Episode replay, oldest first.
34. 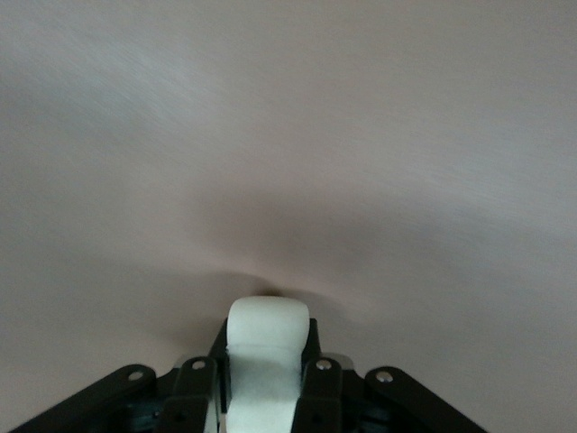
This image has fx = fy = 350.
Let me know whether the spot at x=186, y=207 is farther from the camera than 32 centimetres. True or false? False.
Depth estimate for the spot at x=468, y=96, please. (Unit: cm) 16.1 centimetres.
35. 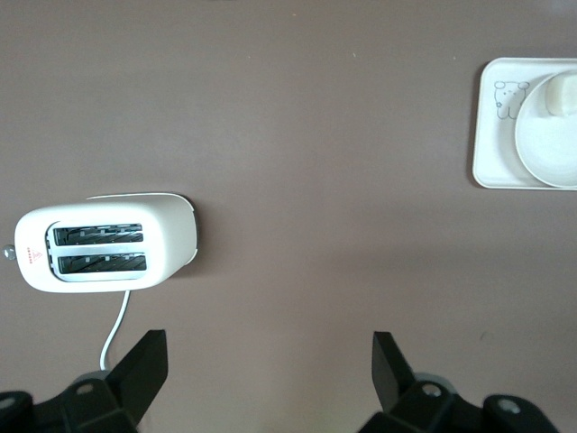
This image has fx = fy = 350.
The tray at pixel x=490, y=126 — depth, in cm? 60.9 centimetres.
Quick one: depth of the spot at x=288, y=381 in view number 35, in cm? 68.7 centimetres.
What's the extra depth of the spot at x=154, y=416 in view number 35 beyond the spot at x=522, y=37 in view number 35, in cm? 11.0 centimetres.
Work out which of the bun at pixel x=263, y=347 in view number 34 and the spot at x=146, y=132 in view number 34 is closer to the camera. The bun at pixel x=263, y=347 in view number 34.
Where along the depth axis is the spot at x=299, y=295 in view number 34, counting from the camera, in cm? 17.3 centimetres.
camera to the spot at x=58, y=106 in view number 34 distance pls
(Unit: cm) 14.9 centimetres.
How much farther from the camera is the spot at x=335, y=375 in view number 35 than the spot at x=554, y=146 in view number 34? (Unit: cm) 51.6 centimetres.
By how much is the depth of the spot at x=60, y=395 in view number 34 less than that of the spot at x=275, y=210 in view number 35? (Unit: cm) 46.6 centimetres.
